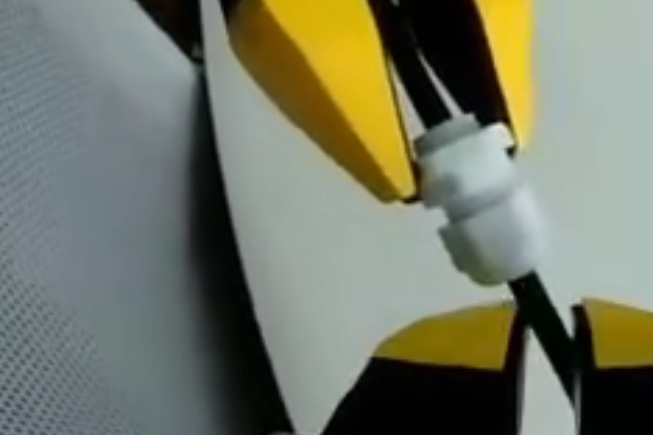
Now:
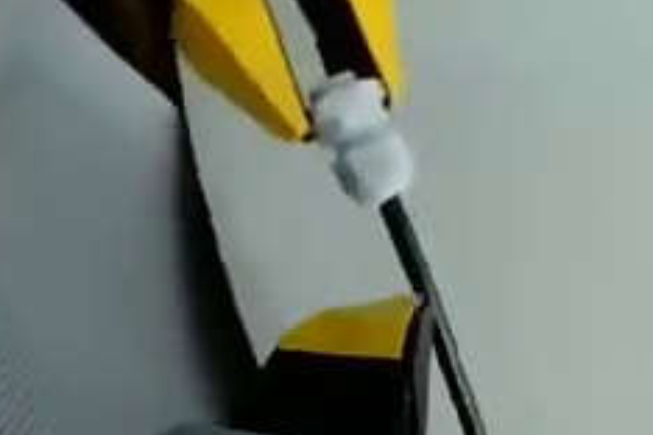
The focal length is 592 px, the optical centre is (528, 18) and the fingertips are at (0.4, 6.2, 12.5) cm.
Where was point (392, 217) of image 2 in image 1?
[525, 287]
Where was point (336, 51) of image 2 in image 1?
[457, 85]
